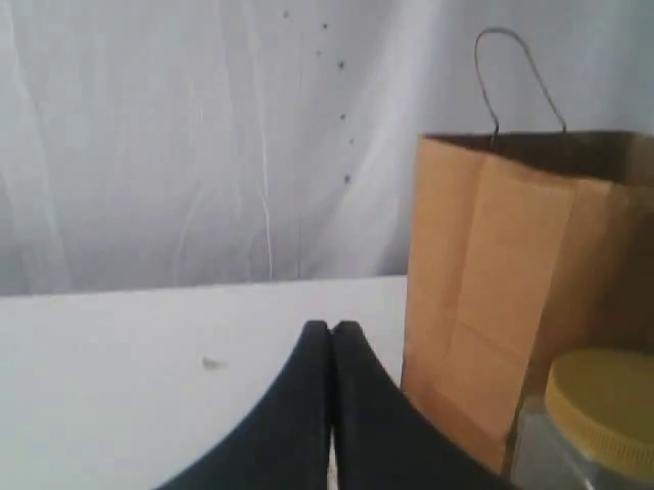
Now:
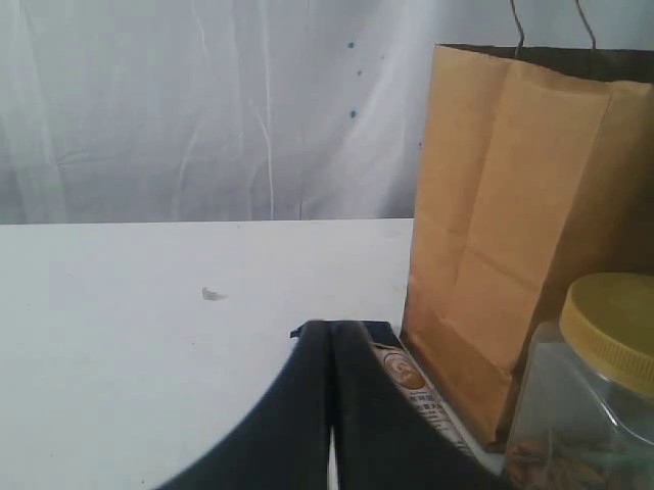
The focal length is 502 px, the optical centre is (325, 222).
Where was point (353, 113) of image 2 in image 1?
[347, 178]
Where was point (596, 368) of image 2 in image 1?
[579, 447]
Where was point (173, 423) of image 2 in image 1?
out of view
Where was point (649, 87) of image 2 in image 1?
[609, 183]
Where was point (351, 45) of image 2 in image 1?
[342, 116]
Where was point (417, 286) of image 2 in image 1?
[412, 354]
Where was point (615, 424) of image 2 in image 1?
out of view
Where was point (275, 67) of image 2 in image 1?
[271, 139]
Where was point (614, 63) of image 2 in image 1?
[585, 141]
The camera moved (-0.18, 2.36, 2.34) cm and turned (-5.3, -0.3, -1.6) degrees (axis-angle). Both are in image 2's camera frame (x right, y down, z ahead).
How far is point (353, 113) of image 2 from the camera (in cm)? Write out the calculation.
Match in image 1: (347, 178)
Lens distortion: small
Without the rotation = (347, 178) rotated by (5.3, 0.3, 1.6) degrees = (352, 131)
Disparity in y = 131 - 113 = 18 px
Pixels from centre = 131 - 222 = -91 px
Depth = (focal length * move down - pixels from centre * move ahead) / disparity = (502 * 2.36 - (-91) * 2.34) / 18 = (1184.72 - (-212.94)) / 18 = 1397.66 / 18 = 77.6 cm
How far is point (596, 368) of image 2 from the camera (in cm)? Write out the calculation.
Match in image 1: (579, 447)
Lens distortion: small
Without the rotation = (579, 447) rotated by (5.3, 0.3, 1.6) degrees = (567, 400)
Disparity in y = 400 - 368 = 32 px
Pixels from centre = 400 - 222 = 178 px
Depth = (focal length * move down - pixels from centre * move ahead) / disparity = (502 * 2.36 - 178 * 2.34) / 32 = (1184.72 - 416.52) / 32 = 768.2 / 32 = 24.0 cm
